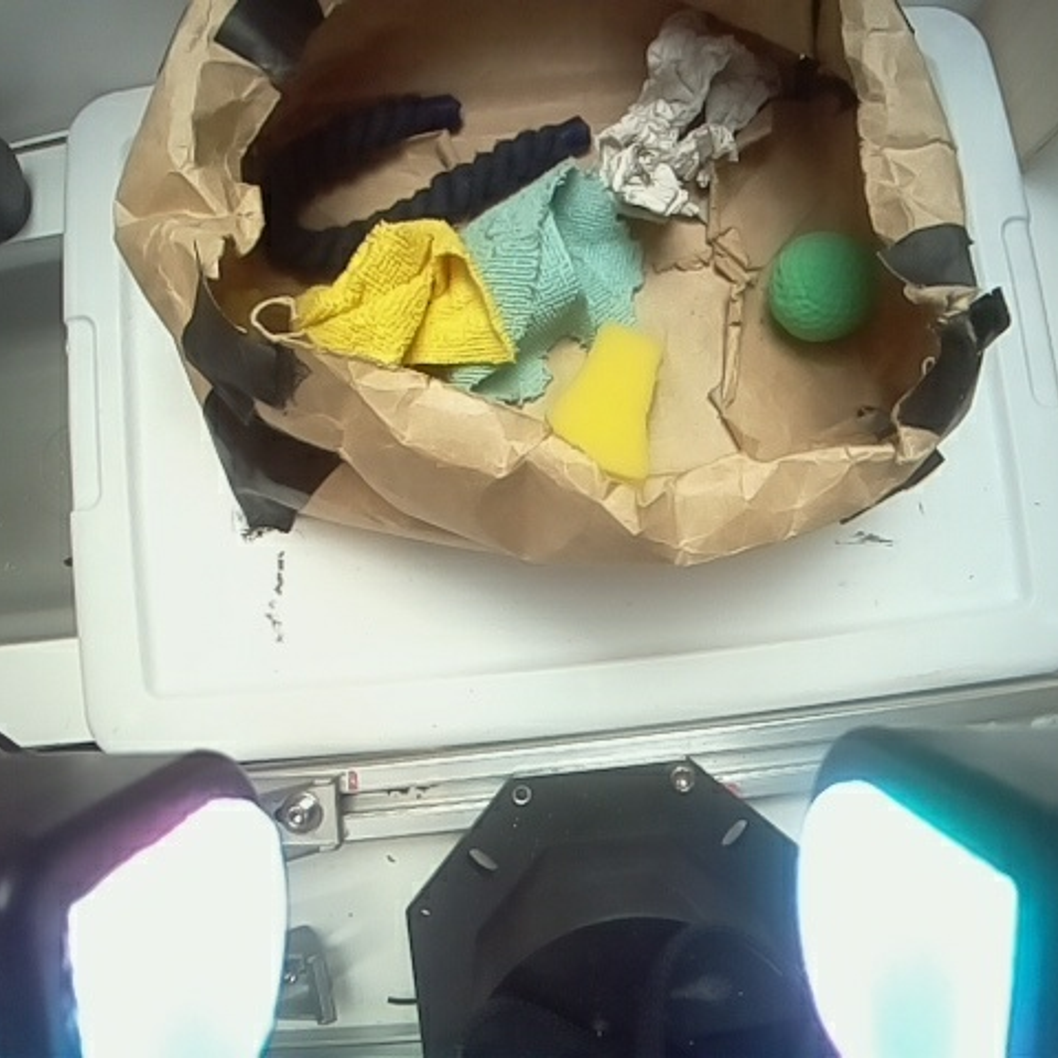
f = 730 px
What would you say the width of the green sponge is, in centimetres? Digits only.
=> 3.9
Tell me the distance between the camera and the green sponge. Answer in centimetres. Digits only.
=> 25.9
